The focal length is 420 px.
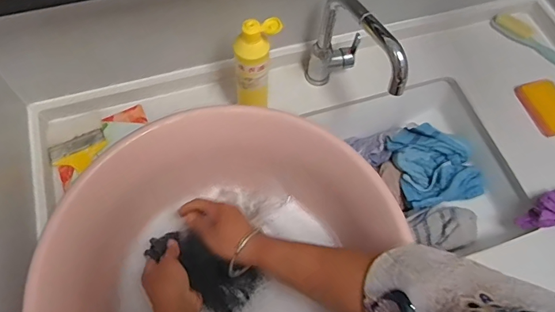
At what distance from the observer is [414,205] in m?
0.788

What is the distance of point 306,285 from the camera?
0.474m

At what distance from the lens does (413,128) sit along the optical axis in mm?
819

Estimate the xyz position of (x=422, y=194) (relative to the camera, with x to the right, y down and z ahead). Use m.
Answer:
(0.275, 0.072, 0.803)

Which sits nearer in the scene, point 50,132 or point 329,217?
point 329,217

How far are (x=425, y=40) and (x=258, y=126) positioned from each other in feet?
1.759

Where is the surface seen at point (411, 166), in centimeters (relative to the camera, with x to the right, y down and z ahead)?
(25.8, 2.0, 81.2)

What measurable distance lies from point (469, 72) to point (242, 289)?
686 millimetres

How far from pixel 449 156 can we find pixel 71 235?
0.661m

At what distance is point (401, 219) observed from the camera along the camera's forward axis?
0.512 meters

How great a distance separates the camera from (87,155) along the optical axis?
2.315ft

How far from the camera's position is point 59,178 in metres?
0.702

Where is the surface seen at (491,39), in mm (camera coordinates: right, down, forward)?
(455, -248, 886)

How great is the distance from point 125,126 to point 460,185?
60.8cm

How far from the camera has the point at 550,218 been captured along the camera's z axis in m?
0.681

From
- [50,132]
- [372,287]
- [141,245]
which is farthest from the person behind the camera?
[50,132]

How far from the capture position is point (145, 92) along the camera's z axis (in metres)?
0.792

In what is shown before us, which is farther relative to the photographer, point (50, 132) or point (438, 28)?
point (438, 28)

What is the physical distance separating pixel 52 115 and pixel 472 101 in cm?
86.5

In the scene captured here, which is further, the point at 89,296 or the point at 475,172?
the point at 475,172

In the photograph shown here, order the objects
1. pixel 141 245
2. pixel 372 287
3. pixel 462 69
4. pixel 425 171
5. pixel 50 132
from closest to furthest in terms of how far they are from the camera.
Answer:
pixel 372 287 → pixel 141 245 → pixel 50 132 → pixel 425 171 → pixel 462 69

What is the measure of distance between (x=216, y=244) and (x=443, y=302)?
278 millimetres

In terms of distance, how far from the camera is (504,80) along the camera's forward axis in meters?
0.903
